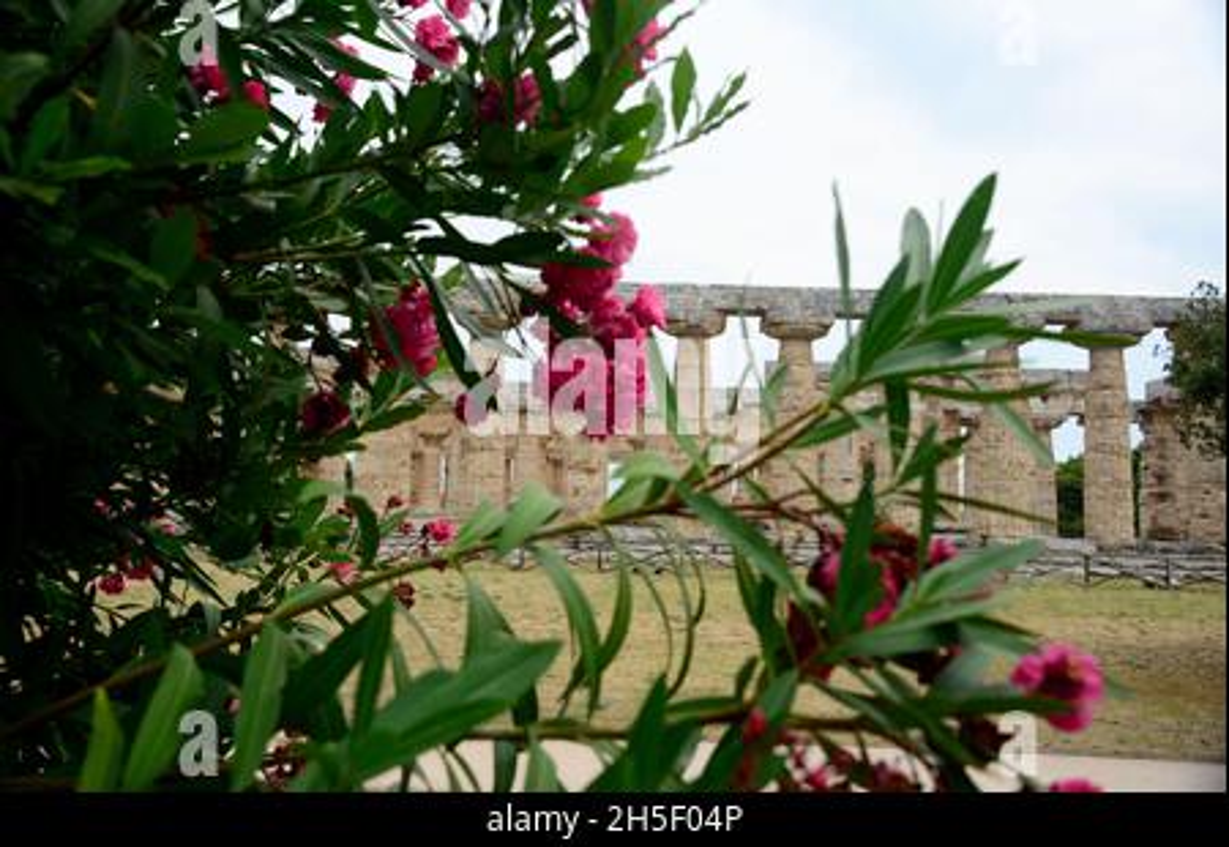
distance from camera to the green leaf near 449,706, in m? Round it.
0.98 m
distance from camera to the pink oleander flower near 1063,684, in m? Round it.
0.97 m
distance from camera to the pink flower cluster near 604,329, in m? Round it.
1.13 m
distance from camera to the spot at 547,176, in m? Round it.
1.11 m
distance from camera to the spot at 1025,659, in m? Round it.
0.97 m
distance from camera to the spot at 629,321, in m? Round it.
1.13 m
